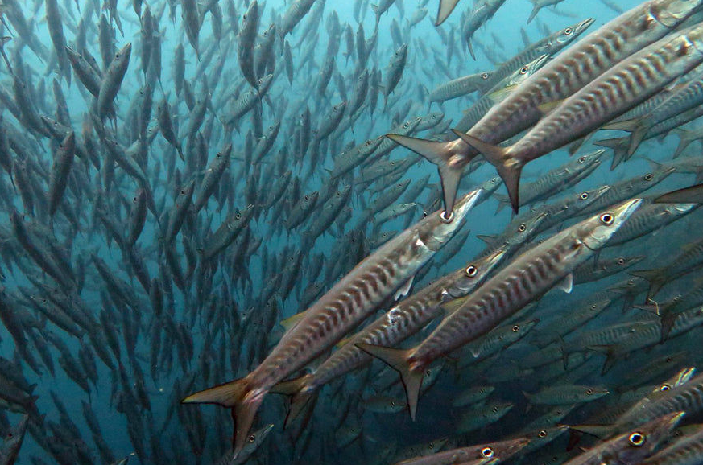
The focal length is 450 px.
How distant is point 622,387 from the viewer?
6170mm

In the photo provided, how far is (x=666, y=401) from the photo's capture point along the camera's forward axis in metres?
3.29

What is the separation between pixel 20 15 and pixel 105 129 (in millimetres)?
2980

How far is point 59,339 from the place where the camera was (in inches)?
295

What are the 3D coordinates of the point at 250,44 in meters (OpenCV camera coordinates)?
(-1.24, -2.33, 5.54)

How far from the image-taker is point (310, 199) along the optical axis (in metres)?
6.18

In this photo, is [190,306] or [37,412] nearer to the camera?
[37,412]

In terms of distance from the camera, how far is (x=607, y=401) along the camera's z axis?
748cm

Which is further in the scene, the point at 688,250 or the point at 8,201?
the point at 8,201

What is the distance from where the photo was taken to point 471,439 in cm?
762

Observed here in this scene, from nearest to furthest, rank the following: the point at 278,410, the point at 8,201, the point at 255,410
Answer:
the point at 255,410 < the point at 8,201 < the point at 278,410

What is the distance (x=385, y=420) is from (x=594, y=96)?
9638mm

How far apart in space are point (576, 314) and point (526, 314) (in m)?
0.65

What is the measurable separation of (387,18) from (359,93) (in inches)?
2046

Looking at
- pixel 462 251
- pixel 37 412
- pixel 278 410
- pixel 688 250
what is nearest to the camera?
pixel 688 250

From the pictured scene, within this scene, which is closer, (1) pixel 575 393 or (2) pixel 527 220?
(2) pixel 527 220

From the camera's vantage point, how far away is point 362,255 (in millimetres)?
5615

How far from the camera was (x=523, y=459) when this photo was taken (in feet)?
23.0

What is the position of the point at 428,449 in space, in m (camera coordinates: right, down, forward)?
(0.96, 2.71, 5.70)

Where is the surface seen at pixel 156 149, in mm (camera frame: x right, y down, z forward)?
(-12152, -5234, 28315)

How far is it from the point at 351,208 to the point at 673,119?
4.59 meters

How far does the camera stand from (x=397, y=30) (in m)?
12.7

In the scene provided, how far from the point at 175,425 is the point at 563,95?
14299mm
